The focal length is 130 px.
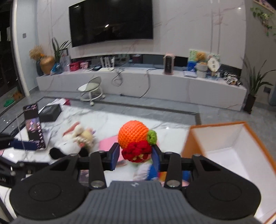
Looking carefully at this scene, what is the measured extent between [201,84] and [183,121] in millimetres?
506

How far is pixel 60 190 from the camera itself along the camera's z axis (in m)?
0.045

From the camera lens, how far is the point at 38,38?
168.9 centimetres

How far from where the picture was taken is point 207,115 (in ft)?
3.986

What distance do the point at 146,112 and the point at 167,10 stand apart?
1.252 m

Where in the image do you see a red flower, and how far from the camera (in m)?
(137, 151), 0.120 m

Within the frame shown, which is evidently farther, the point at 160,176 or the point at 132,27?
the point at 132,27

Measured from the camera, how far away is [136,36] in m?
1.321

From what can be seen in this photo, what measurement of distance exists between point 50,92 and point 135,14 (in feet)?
6.316

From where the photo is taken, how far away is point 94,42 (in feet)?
4.866

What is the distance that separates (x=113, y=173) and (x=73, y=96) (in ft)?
5.516

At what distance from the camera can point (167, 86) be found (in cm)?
140.3

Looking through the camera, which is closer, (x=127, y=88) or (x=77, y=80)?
(x=127, y=88)

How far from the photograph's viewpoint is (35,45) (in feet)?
5.631

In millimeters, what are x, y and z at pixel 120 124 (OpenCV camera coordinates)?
(-61, 32, 507)

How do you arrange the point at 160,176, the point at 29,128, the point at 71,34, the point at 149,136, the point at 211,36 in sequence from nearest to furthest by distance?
1. the point at 149,136
2. the point at 160,176
3. the point at 29,128
4. the point at 211,36
5. the point at 71,34

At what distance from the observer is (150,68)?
5.087 ft

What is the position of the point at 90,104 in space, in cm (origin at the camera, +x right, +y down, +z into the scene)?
(-52.7, -13.0, 144.1)

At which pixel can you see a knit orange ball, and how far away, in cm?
(133, 136), 13.1 cm

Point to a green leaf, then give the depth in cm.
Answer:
[152, 137], 12.8 cm
